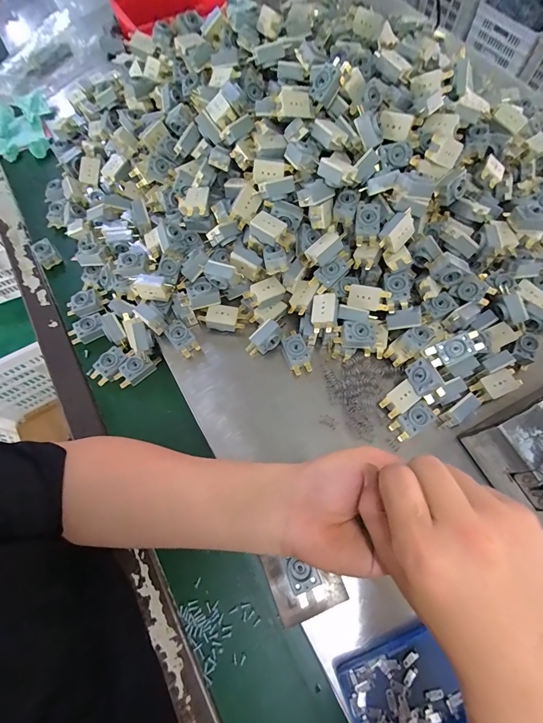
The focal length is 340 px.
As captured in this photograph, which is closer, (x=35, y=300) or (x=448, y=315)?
(x=448, y=315)

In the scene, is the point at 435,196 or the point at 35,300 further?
the point at 35,300

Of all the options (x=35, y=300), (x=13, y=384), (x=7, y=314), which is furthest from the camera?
(x=7, y=314)

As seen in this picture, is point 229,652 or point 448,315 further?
point 448,315

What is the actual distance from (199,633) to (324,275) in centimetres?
40.4

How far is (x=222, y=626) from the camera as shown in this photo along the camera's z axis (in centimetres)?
33.7

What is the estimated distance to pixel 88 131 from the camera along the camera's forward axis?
56.3 centimetres

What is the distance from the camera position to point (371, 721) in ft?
0.95

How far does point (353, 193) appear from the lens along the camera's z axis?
40.9cm

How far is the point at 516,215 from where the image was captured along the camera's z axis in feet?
1.33

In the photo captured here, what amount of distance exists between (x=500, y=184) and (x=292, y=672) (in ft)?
1.94

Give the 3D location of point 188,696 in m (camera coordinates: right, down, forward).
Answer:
(-0.077, 0.312, 0.316)

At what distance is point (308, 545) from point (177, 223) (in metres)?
0.41

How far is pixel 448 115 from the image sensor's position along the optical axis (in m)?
0.41

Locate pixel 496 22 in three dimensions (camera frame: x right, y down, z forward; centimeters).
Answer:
(112.4, -169.6, 169.7)

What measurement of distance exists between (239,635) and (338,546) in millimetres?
198

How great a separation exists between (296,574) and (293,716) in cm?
13.9

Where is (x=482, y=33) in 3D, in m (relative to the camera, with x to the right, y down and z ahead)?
(1.094, -1.704, 1.765)

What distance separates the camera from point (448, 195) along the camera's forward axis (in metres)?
0.40

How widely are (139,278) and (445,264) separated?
361mm

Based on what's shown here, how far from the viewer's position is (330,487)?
232 mm

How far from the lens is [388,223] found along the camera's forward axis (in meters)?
0.39

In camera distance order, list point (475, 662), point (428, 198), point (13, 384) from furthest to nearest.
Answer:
point (13, 384), point (428, 198), point (475, 662)
